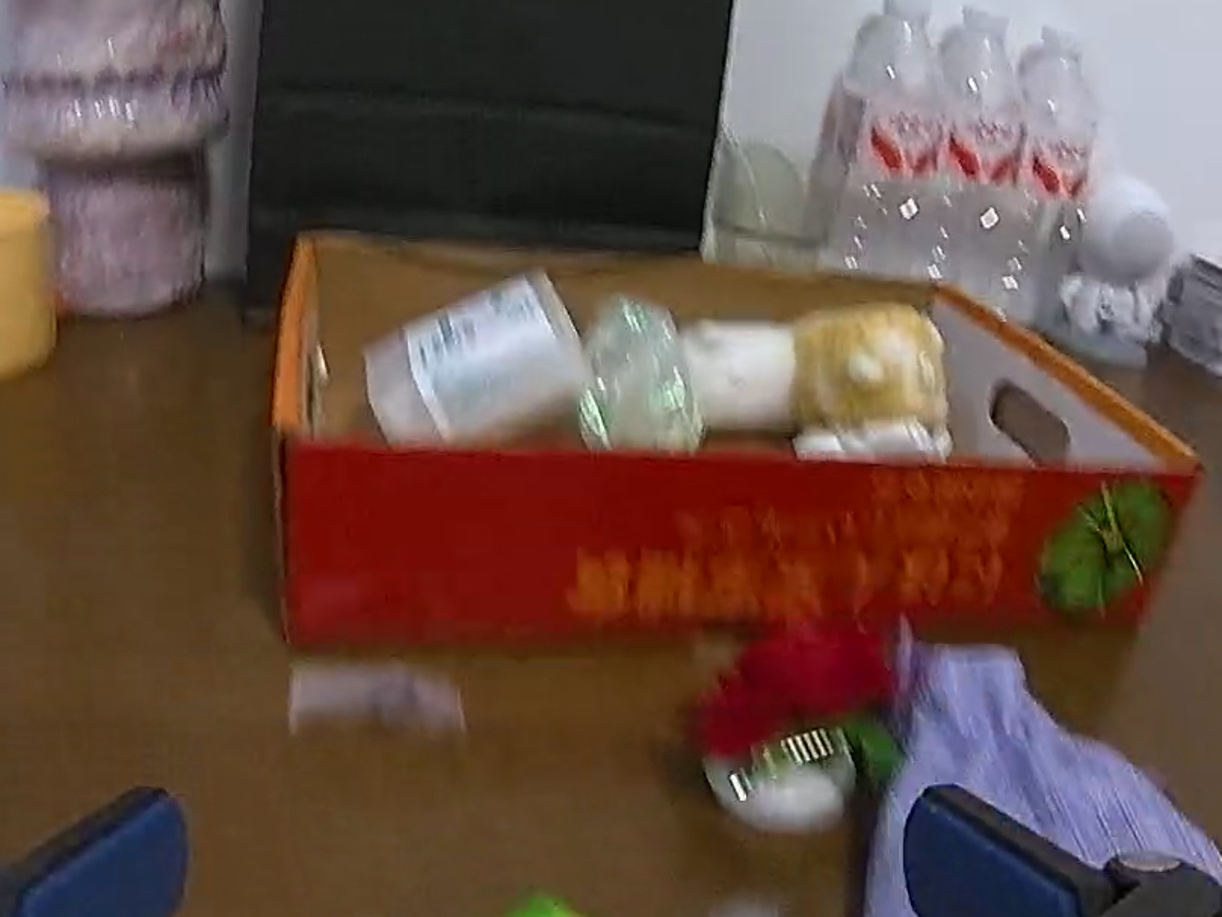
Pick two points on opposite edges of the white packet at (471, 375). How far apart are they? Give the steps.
Real size ≈ 8.5 cm
Edges: (373, 420), (574, 329)
Size in pixels = sqrt((574 - 373)^2 + (420 - 329)^2) = 221 px
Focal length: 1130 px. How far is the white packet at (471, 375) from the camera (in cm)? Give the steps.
Distance from the camera = focal length * real size / size in pixels = 1130 * 8.5 / 221 = 43.5 cm
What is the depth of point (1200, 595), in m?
0.439
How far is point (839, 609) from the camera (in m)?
0.371
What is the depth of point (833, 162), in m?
0.706
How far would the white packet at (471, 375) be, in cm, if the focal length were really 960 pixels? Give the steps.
Distance from the camera = focal length * real size / size in pixels = 960 * 8.5 / 221 = 36.9 cm
